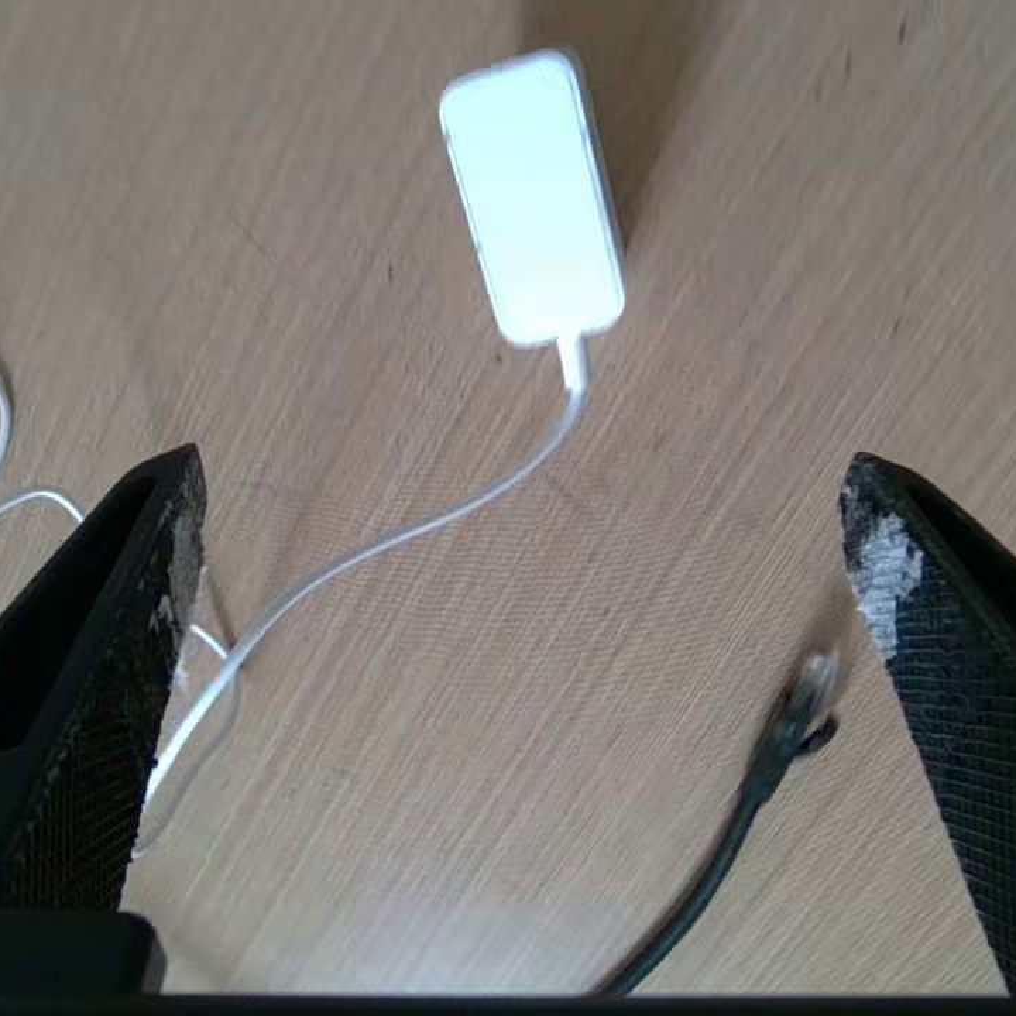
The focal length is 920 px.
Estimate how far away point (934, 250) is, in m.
0.230
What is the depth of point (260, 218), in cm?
27.8
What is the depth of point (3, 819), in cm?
6.7
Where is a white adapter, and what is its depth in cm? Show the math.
Pixel: (518, 124)
Endpoints: (467, 217), (605, 182)
Apparent size = √((605 − 467)² + (217 − 182)²) = 142 px
Actual size ≈ 3.1 cm
Depth = focal length × actual size ÷ apparent size = 920 × 3.1 ÷ 142 = 20.1 cm
